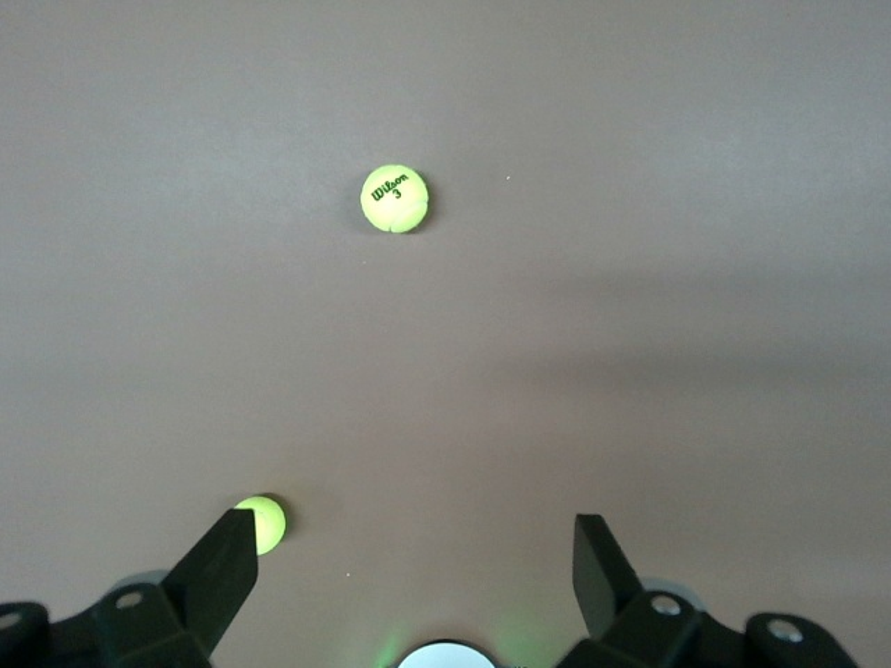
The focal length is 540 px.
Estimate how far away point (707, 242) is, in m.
0.595
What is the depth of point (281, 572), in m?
0.697
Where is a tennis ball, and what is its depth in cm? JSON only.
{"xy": [394, 198], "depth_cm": 53.1}
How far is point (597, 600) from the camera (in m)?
0.127
